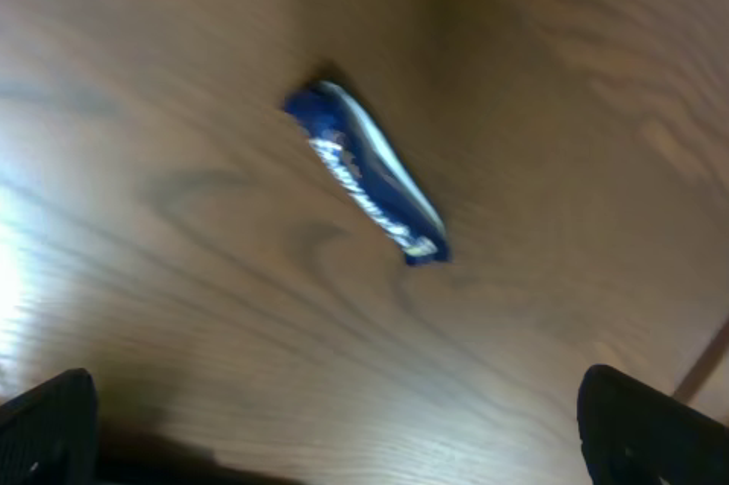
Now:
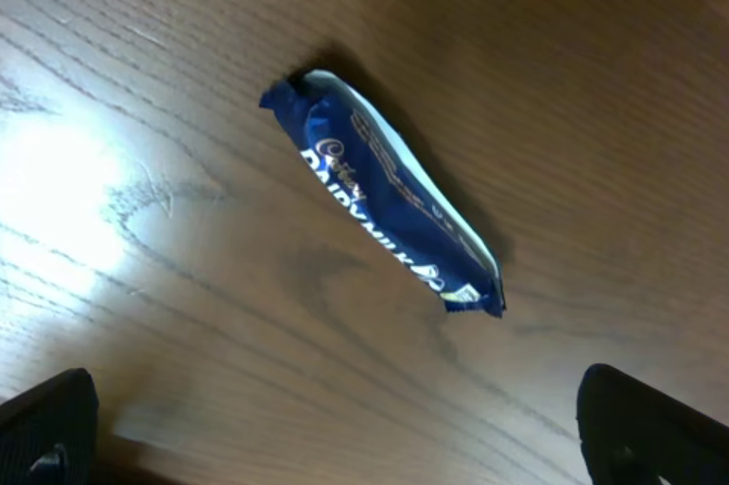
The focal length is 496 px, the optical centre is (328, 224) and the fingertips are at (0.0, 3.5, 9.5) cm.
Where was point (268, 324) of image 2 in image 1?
[273, 287]
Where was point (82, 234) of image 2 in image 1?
[126, 216]
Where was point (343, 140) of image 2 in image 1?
[346, 133]
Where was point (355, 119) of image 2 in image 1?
[351, 118]
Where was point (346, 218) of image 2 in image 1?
[337, 196]
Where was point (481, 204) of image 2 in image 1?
[427, 185]
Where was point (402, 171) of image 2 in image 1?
[382, 157]
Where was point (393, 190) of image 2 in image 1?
[377, 172]
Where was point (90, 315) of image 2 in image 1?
[124, 288]
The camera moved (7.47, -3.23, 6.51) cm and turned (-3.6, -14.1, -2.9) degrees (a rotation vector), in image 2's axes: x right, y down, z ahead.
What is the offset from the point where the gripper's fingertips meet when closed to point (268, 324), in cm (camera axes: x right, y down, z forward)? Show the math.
Match in image 1: (273, 287)
Lens distortion: small
Corrected for the turn = (273, 287) rotated by (3.6, 14.1, 2.9) degrees = (393, 256)
Shift in x = 393 - 268 = 125 px
Pixels from centre = 393 - 328 = 65 px
Depth = (focal length * move right - pixels from centre * move ahead) / shift = (496 * 7.47 - 65 * 6.51) / 125 = (3705.12 - 423.15) / 125 = 3281.97 / 125 = 26.3 cm
Right of the camera = (x - centre x) * depth / focal length = (268 - 328) * 26.3 / 496 = -3.2 cm
Down from the camera = (y - centre y) * depth / focal length = (324 - 224) * 26.3 / 496 = 5.3 cm
Offset = (right, down, depth) - fingertips = (-3.2, 5.3, 26.3) - (0.0, 3.5, 9.5) = (-3.2, 1.8, 16.8) cm
Between the fingers? no
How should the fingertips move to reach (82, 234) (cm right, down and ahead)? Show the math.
Match in image 1: (126, 216)
Lens distortion: small
Corrected for the turn = (126, 216) rotated by (3.6, 14.1, 2.9) degrees = (259, 180)
Shift in x = 259 - 82 = 177 px
Pixels from centre = 259 - 328 = -69 px
Depth = (focal length * move right - pixels from centre * move ahead) / shift = (496 * 7.47 - (-69) * 6.51) / 177 = (3705.12 - (-449.19)) / 177 = 4154.31 / 177 = 23.5 cm
Right of the camera = (x - centre x) * depth / focal length = (82 - 328) * 23.5 / 496 = -11.7 cm
Down from the camera = (y - centre y) * depth / focal length = (234 - 224) * 23.5 / 496 = 0.5 cm
Offset = (right, down, depth) - fingertips = (-11.7, 0.5, 23.5) - (0.0, 3.5, 9.5) = (-11.7, -3.0, 14.0) cm
Between the fingers? no
